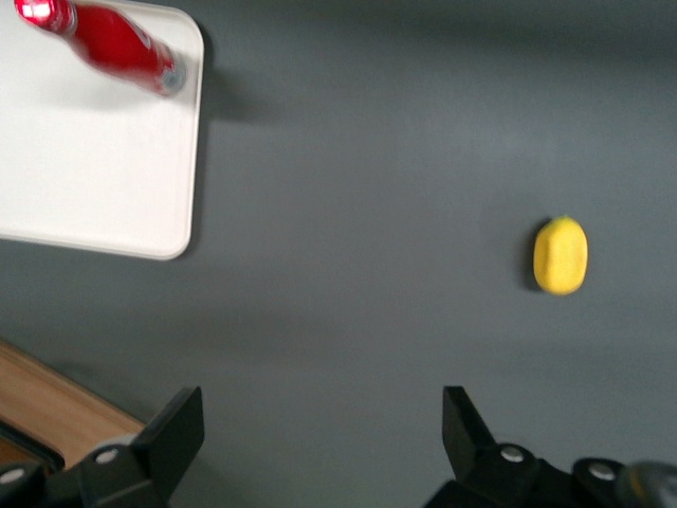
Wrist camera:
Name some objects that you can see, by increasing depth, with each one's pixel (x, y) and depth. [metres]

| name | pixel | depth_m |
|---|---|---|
| red bottle | [107, 40] | 0.309 |
| yellow lemon | [561, 248] | 0.432 |
| white tray | [92, 160] | 0.453 |
| brown wooden box | [60, 415] | 0.454 |

